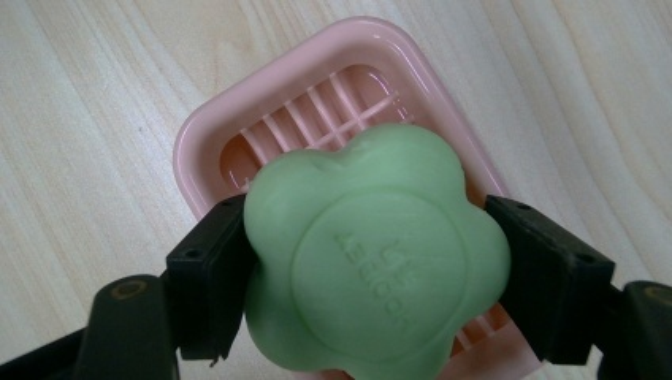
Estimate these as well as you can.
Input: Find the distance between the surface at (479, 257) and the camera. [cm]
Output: around 7.0 cm
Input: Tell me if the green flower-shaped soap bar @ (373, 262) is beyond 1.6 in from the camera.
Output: yes
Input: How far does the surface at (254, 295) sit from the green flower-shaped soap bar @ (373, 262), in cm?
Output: around 2.8 cm
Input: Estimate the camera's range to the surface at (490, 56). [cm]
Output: around 13.3 cm
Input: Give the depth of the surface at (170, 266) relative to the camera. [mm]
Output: around 64 mm
